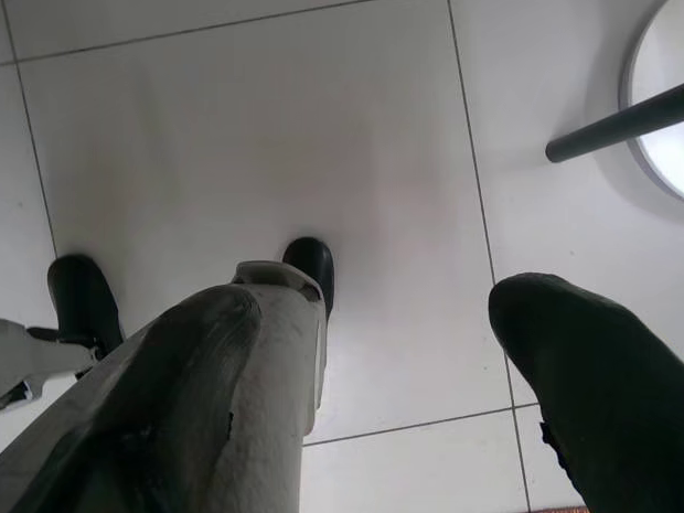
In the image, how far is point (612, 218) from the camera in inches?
23.50

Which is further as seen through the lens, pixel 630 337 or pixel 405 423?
pixel 405 423

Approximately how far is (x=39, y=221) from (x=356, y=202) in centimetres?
42.1

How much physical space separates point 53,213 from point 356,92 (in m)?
0.438

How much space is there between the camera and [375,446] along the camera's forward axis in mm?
624

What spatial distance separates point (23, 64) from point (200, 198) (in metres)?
0.294

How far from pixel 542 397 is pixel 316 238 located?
1.724 feet

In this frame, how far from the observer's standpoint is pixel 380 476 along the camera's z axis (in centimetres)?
63.7

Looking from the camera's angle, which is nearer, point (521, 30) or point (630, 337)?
point (630, 337)

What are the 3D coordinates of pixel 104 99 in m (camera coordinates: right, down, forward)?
(-0.320, -0.211, 0.595)

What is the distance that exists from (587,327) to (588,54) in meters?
0.653

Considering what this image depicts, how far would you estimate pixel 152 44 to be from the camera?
587 mm

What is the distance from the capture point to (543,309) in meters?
0.086

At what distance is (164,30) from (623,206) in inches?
25.28

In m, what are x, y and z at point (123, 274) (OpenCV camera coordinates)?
(-0.296, 0.024, 0.602)

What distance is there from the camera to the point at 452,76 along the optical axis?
0.593 metres

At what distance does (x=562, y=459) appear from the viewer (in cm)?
8.3

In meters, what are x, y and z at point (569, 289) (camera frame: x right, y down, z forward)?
(0.044, 0.006, 0.087)

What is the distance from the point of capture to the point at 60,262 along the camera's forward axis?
59.6 cm

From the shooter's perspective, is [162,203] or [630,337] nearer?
[630,337]

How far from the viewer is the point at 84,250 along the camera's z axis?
1.971 ft
